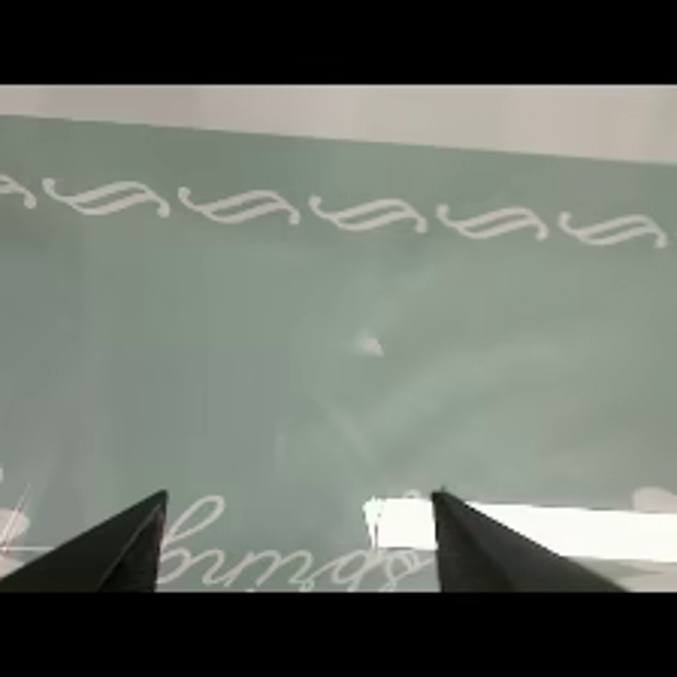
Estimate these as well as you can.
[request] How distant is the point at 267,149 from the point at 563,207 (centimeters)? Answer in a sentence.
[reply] The point at 563,207 and the point at 267,149 are 9.4 centimetres apart.
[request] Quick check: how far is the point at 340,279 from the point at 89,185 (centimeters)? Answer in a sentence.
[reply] Measured in 3D, the distance from the point at 340,279 to the point at 89,185 is 8.0 centimetres.
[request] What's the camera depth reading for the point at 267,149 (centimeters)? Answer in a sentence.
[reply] Measured from the camera, the point at 267,149 is 20.3 centimetres away.
